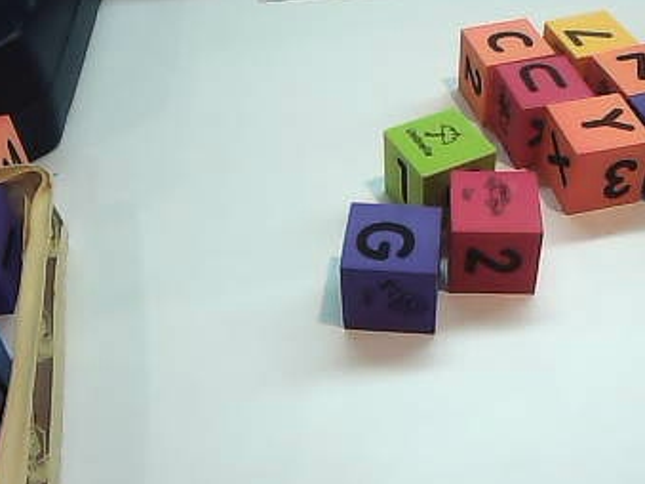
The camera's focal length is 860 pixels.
The spot at pixel (577, 460) nearer to the lens than the spot at pixel (132, 263)? -> yes
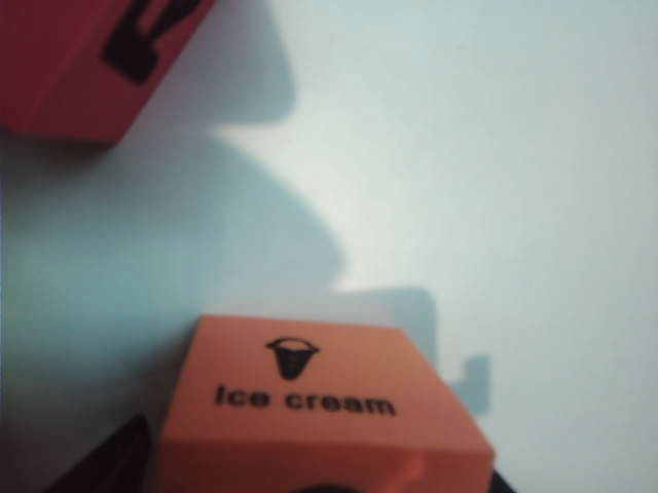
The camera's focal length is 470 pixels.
The spot at pixel (175, 135) nearer to the lens than the spot at pixel (196, 373)? -> no
